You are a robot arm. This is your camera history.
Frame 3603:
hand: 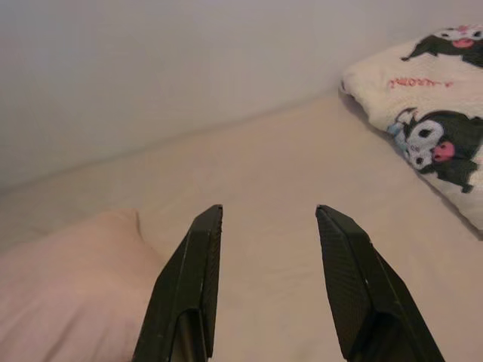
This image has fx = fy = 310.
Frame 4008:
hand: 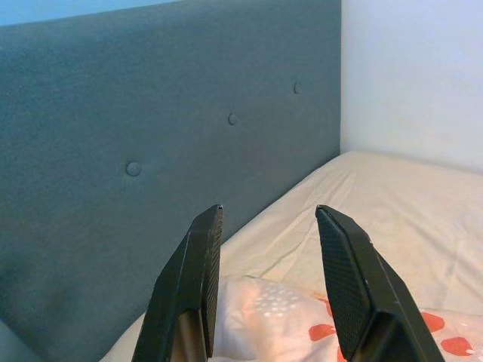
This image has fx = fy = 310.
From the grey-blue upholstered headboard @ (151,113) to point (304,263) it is 0.374 meters.
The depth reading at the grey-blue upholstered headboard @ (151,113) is 0.447 meters.
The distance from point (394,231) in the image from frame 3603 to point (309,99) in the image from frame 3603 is 0.557 meters.
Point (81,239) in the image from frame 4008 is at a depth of 0.420 meters.
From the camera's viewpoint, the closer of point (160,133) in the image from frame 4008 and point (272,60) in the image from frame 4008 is point (160,133) in the image from frame 4008.
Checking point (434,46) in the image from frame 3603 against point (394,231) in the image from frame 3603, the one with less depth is point (394,231) in the image from frame 3603.
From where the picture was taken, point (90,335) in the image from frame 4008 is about 0.474 meters away.
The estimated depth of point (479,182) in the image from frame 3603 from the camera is 0.454 meters.
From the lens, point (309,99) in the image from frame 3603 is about 0.947 meters away.
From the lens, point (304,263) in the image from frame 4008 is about 0.570 meters away.
